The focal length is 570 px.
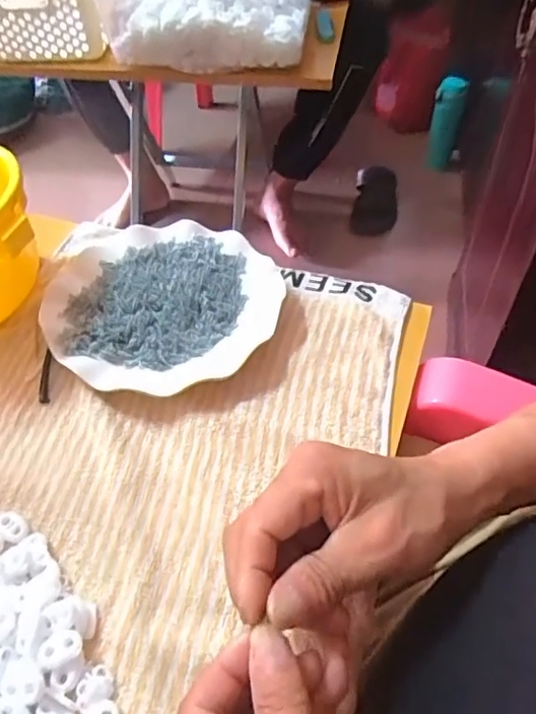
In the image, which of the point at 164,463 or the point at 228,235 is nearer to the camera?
the point at 164,463

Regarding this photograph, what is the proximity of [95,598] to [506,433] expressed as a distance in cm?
25.2

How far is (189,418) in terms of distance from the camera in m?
0.396

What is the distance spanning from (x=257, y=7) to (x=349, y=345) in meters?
0.523

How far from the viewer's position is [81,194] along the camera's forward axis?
173.6 cm

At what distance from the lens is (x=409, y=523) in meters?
0.264

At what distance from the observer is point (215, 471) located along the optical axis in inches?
14.62

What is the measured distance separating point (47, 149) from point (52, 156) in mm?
24

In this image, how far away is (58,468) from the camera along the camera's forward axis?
1.243 ft

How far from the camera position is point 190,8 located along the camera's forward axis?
708 mm

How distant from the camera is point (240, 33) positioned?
0.714m

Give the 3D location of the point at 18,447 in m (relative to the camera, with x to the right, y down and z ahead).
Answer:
(-0.173, 0.063, 0.387)

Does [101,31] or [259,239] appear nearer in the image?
[101,31]

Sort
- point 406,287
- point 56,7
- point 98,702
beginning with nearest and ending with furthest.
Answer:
point 98,702
point 56,7
point 406,287

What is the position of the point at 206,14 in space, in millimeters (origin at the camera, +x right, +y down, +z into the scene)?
(-78, -432, 705)

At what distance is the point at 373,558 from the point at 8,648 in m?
0.195

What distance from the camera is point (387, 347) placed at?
44.3cm

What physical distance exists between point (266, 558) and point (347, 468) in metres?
0.056

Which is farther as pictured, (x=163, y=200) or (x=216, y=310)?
(x=163, y=200)

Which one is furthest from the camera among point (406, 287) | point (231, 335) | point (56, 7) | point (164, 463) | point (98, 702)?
point (406, 287)

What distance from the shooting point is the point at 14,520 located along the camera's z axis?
348mm

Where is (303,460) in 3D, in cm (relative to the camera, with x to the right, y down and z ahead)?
(1.6, 5.0, 27.6)

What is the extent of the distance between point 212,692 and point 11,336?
12.61 inches
